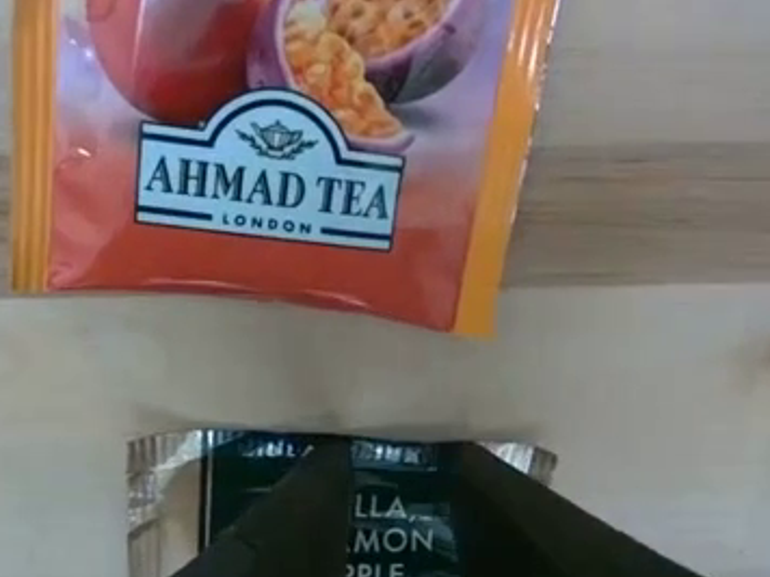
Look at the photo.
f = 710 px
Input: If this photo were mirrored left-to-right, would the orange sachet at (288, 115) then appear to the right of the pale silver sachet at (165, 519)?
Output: no
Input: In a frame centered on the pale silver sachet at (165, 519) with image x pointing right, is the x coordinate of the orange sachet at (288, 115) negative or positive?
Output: positive
